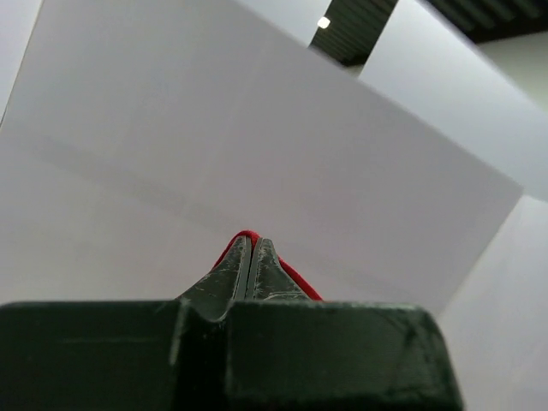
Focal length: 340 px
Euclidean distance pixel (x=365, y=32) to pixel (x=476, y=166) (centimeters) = 292.5
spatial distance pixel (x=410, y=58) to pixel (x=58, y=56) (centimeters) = 94.7
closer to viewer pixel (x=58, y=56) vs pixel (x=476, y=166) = pixel (x=58, y=56)
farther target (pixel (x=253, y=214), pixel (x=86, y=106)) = pixel (x=253, y=214)
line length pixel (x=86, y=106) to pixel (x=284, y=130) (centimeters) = 40.7
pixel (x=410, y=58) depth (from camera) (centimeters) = 103.3
